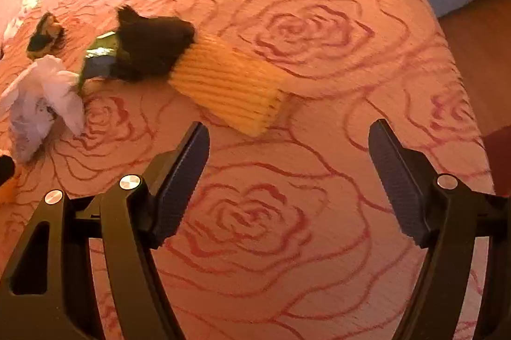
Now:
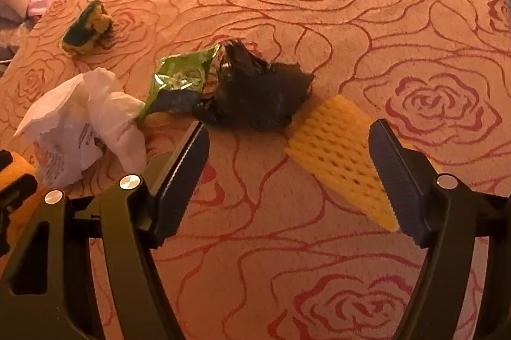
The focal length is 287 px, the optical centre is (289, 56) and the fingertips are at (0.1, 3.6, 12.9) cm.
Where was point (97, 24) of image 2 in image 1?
[51, 30]
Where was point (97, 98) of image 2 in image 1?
[47, 77]
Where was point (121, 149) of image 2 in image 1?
[64, 111]
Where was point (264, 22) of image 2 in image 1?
out of view
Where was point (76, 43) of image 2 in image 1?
[37, 49]
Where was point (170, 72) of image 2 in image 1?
[97, 47]
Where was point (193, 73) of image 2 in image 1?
[112, 45]
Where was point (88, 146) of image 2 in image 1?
[41, 112]
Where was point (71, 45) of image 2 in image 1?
[33, 51]
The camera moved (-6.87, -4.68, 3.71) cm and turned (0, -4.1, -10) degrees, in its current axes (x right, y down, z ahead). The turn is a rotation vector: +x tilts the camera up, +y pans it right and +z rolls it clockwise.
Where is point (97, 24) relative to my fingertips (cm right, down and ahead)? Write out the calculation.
Match in image 1: (51, 30)
Lens distortion: too large to triangulate
Estimated depth: about 23.5 cm
Right of the camera: about -18.9 cm
Down from the camera: about -3.1 cm
Offset = (right, down, depth) - fingertips = (-18.9, -3.1, 23.5) - (0.1, 3.6, 12.9) = (-19.0, -6.7, 10.6) cm
If I closed now, would that point be between the fingertips? no
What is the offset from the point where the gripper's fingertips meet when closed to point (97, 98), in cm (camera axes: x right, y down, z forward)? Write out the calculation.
Match in image 1: (47, 77)
Lens distortion: too large to triangulate
Estimated depth: about 16.1 cm
Right of the camera: about -13.0 cm
Down from the camera: about 2.8 cm
Offset = (right, down, depth) - fingertips = (-13.0, 2.8, 16.1) - (0.1, 3.6, 12.9) = (-13.1, -0.8, 3.2) cm
If I closed now, would that point be between the fingertips? no
